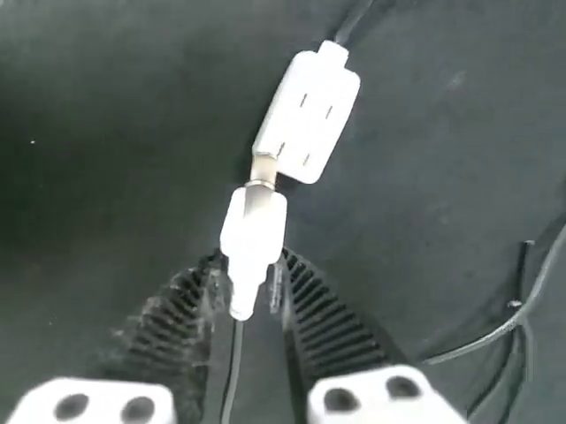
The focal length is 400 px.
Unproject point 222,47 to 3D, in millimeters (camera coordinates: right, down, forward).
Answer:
(-24, -69, 173)

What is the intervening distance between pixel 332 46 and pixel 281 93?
0.105ft

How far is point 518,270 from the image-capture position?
0.23 m

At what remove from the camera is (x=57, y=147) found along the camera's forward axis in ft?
0.57

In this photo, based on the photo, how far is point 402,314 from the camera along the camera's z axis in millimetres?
227

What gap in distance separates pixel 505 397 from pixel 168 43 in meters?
0.28

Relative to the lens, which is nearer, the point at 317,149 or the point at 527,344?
the point at 317,149

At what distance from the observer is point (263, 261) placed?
0.13 m

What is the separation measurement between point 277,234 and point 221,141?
0.07 metres

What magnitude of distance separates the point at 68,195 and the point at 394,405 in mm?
164

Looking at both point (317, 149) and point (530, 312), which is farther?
point (530, 312)

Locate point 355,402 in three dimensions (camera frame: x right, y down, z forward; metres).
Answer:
(0.014, 0.036, 0.074)

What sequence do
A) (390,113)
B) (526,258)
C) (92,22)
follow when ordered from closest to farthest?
(92,22) → (390,113) → (526,258)

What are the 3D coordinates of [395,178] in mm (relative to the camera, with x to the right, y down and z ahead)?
(59, -14, 203)

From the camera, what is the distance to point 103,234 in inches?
7.45

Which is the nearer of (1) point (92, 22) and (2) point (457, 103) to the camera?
(1) point (92, 22)

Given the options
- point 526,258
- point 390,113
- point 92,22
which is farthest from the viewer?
point 526,258

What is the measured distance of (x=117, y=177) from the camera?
0.18 metres

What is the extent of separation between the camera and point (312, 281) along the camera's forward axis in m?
0.11

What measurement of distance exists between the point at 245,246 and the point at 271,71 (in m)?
0.09

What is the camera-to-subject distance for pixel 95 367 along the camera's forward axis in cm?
8.1

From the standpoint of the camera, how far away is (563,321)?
0.809 ft

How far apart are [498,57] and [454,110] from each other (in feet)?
0.10
